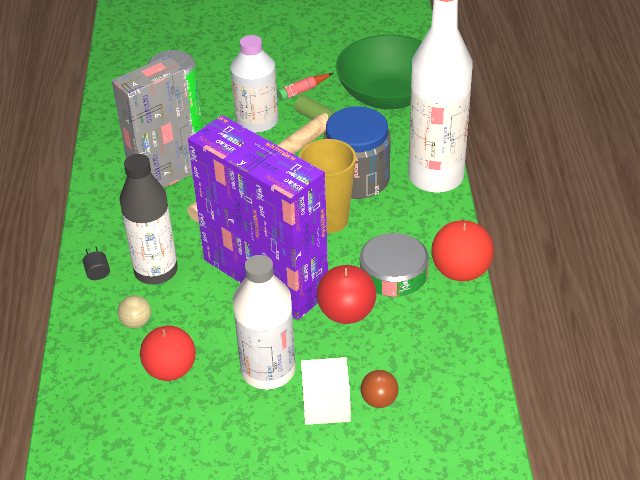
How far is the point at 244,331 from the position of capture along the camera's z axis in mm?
1289

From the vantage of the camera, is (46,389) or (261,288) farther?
(46,389)

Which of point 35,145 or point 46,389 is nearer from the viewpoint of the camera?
point 46,389

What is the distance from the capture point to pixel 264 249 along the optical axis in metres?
1.383

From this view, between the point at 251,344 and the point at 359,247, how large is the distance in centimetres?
26.9

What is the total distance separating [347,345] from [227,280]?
0.185 meters

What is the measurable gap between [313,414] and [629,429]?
1.177m

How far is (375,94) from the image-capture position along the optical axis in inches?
68.25

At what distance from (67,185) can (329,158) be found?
1.477m

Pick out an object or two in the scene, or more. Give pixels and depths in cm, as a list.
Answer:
- cup (336,184): 146.2 cm
- ball (379,388): 129.7 cm

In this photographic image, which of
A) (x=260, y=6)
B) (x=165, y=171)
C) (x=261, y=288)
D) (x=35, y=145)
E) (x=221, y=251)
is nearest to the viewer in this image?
(x=261, y=288)

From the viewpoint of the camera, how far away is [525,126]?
296.7 centimetres

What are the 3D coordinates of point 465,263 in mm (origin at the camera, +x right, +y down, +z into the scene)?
(175, 28, 1416)

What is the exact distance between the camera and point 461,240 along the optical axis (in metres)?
1.417

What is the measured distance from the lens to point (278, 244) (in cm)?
135.5

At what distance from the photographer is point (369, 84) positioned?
1.751 metres

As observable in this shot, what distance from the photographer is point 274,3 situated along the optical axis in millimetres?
1922

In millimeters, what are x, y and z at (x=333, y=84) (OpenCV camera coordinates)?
(20, -233, 1761)
